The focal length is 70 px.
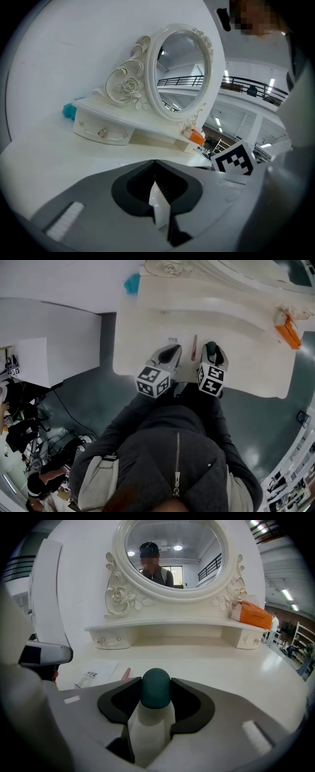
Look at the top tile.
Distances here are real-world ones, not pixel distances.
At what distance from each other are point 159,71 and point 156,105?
6590 mm

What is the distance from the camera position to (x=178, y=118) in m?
0.451

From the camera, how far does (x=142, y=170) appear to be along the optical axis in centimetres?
7.6

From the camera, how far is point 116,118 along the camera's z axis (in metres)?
0.168

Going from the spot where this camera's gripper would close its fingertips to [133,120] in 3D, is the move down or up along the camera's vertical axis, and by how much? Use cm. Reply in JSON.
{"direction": "up", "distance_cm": 6.7}

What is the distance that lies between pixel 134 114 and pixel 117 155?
191 mm

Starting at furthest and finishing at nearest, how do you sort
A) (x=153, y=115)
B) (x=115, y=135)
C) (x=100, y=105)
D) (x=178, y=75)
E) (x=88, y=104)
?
(x=178, y=75) → (x=153, y=115) → (x=100, y=105) → (x=115, y=135) → (x=88, y=104)

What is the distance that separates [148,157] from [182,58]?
5.749m

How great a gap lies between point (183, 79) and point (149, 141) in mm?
5257

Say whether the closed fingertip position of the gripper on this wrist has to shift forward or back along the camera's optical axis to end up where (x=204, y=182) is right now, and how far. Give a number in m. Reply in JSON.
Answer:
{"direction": "back", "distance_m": 0.062}

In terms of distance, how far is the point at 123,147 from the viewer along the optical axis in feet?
0.732

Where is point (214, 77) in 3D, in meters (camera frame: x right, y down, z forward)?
(0.537, -0.443, 0.504)

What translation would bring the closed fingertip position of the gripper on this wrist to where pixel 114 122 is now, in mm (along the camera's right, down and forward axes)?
(-109, -61, 58)

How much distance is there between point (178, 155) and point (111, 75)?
1.549 ft

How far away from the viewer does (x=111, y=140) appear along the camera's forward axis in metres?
0.195

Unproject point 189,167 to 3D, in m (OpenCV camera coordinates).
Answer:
(0.040, 0.050, 0.078)

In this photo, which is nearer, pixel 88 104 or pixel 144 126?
pixel 88 104

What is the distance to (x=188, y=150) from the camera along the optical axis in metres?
0.484

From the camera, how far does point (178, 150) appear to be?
0.450 metres

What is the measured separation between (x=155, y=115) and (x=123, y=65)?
260 mm

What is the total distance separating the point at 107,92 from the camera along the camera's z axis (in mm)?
231

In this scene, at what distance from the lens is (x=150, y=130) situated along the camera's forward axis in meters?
0.247

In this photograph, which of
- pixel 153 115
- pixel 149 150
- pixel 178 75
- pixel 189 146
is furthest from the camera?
pixel 178 75

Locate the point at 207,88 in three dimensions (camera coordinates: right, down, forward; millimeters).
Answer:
(421, -295, 492)

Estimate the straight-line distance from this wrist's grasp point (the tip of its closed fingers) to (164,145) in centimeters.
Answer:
32.9

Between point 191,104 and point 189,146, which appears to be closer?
point 189,146

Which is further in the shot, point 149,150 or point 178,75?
point 178,75
